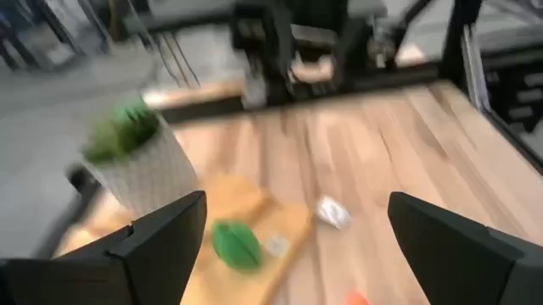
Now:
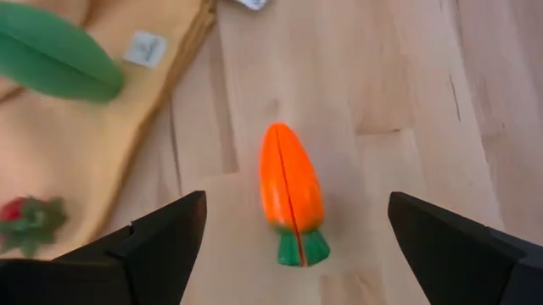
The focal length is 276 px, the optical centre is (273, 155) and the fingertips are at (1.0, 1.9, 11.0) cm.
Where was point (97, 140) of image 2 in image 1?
[240, 297]
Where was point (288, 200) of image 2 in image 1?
out of view
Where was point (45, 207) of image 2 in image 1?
out of view
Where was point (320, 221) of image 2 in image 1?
out of view
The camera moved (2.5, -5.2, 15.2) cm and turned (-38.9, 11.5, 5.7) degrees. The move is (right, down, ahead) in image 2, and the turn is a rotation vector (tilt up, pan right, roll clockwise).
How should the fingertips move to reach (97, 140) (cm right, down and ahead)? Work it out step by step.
Same point in image 1: (240, 297)
Lens distortion: small
With the camera's turn undone = (240, 297) rotated by (38.9, -11.5, -5.7) degrees = (190, 104)
Disparity in x = 190 - 97 = 93 px
Pixels from centre = 190 - 273 = -83 px
Depth = (focal length * move right - pixels from centre * move ahead) / disparity = (276 * 2.5 - (-83) * 15.2) / 93 = (690 - (-1261.6)) / 93 = 1951.6 / 93 = 21.0 cm
Right of the camera = (x - centre x) * depth / focal length = (97 - 273) * 21.0 / 276 = -13.4 cm
Down from the camera = (y - centre y) * depth / focal length = (140 - 155) * 21.0 / 276 = -1.1 cm
From the fingertips = (right, down, depth) - fingertips = (-13.4, -1.1, 21.0) - (1.0, 1.9, 11.0) = (-14.4, -3.0, 10.0) cm
Between the fingers? no
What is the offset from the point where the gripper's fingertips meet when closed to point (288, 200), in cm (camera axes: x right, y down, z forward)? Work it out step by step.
Same point in image 1: out of view, so can't triangulate
Depth by eye: about 16.5 cm
Right of the camera = (x - centre x) * depth / focal length = (288 - 273) * 16.5 / 276 = 0.9 cm
Down from the camera = (y - centre y) * depth / focal length = (200 - 155) * 16.5 / 276 = 2.7 cm
From the fingertips = (right, down, depth) - fingertips = (0.9, 2.7, 16.5) - (1.0, 1.9, 11.0) = (-0.1, 0.8, 5.5) cm
Between the fingers? no
